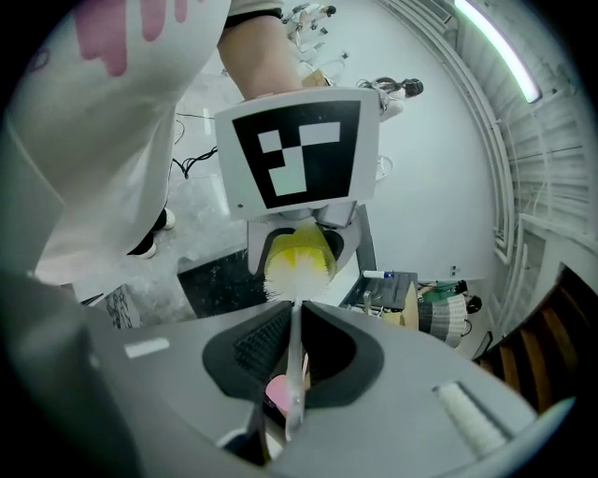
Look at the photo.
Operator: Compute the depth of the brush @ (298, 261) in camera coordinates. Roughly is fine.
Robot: Relative to the camera, the brush @ (298, 261) sits at a depth of 12 centimeters.
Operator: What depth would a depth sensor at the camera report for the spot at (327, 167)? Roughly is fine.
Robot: The camera's distance to the spot at (327, 167) comes out to 8 centimeters.
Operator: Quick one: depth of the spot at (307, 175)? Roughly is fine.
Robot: In camera coordinates, the spot at (307, 175) has a depth of 9 centimeters.
